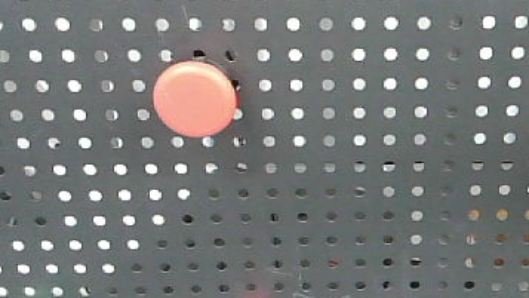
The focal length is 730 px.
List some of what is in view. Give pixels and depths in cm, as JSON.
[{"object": "black perforated pegboard panel", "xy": [420, 20], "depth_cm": 35.3}]
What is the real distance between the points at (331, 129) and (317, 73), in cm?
3.2
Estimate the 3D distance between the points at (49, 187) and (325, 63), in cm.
16.6
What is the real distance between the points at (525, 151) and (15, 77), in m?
0.263
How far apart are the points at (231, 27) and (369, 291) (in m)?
0.173
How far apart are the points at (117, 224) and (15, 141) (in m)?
0.068
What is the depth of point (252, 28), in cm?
35.3
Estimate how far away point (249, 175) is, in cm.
39.1
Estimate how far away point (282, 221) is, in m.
0.405
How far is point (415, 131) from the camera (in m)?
0.381
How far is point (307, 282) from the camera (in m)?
0.422
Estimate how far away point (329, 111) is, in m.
0.374
